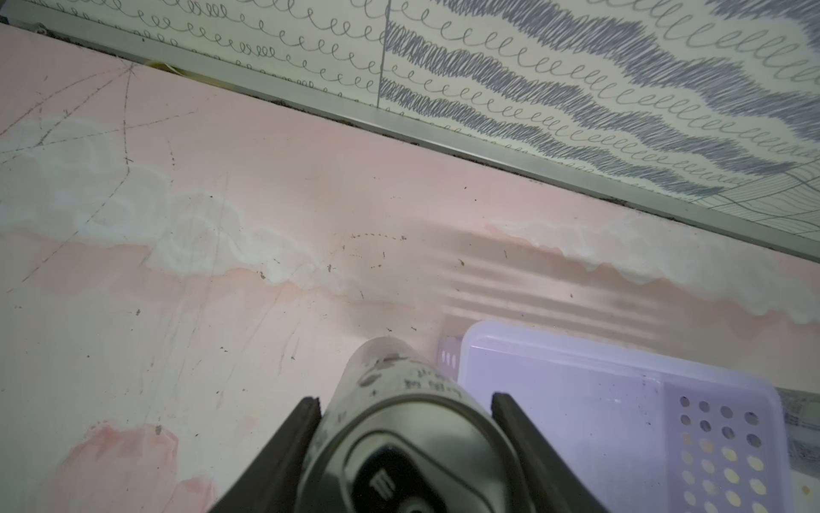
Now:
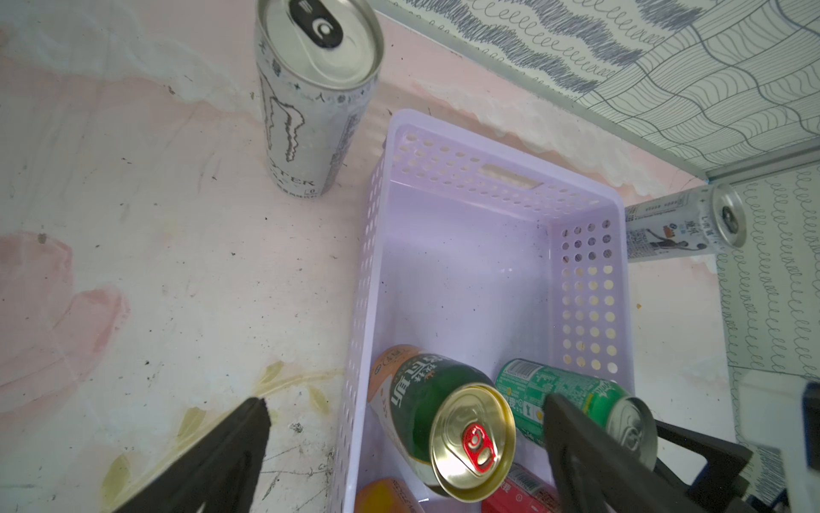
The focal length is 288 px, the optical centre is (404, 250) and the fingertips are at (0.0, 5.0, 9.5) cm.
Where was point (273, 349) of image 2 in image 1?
out of view
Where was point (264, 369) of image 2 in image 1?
out of view
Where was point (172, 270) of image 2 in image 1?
[252, 456]
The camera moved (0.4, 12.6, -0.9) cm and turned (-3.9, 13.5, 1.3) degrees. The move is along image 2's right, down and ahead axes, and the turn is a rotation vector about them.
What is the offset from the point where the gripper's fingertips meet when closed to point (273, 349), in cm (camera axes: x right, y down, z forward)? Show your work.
In image 1: out of view, so can't triangulate
Depth ≈ 22.7 cm
Right of the camera ≈ -10.3 cm
Down from the camera ≈ 7.3 cm
Offset = (right, down, depth) - fingertips = (-10.3, 7.3, 22.7) - (0.0, 5.0, 9.5) = (-10.3, 2.3, 13.2) cm
If I closed now, would that point be between the fingertips? no
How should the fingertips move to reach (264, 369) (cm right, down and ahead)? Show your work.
In image 1: out of view, so can't triangulate
Depth ≈ 22.2 cm
Right of the camera ≈ -10.8 cm
Down from the camera ≈ 8.6 cm
Offset = (right, down, depth) - fingertips = (-10.8, 8.6, 22.2) - (0.0, 5.0, 9.5) = (-10.8, 3.6, 12.7) cm
If I closed now, would that point be between the fingertips? no
